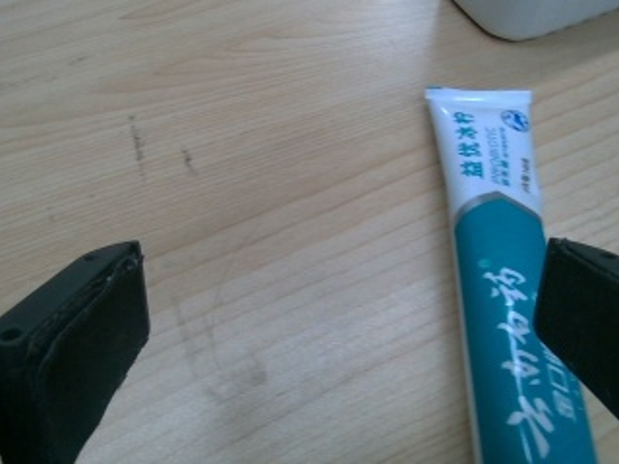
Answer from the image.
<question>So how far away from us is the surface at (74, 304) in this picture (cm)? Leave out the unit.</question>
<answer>6.5</answer>
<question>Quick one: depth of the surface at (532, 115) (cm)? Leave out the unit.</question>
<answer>19.7</answer>
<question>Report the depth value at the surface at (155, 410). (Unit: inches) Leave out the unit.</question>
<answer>5.6</answer>
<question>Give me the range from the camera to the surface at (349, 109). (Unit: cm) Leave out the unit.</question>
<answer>20.2</answer>
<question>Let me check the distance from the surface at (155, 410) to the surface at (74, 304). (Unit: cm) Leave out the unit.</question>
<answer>9.3</answer>
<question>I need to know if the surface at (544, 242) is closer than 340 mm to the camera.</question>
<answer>yes</answer>
